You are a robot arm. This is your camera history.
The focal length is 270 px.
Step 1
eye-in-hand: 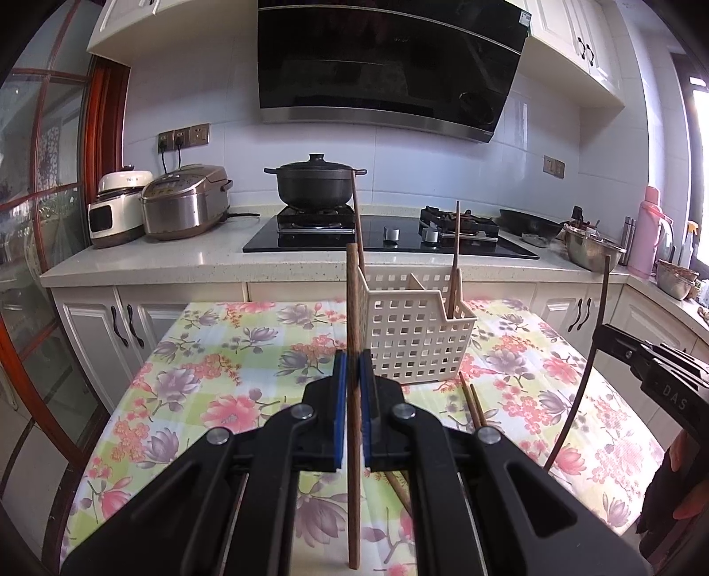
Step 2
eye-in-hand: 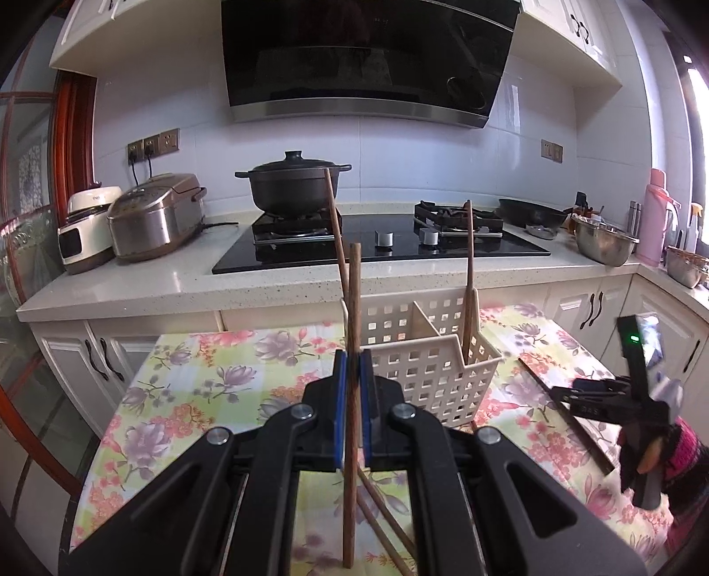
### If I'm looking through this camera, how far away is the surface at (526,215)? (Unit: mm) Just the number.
848

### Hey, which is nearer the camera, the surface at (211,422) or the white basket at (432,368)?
white basket at (432,368)

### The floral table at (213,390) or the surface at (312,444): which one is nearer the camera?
surface at (312,444)

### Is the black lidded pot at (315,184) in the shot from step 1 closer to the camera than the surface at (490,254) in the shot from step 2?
No.

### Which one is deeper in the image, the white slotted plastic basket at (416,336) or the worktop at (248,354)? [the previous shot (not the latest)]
worktop

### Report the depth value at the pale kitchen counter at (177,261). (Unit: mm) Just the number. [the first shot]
515

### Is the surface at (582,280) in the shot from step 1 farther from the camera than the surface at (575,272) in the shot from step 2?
Yes.

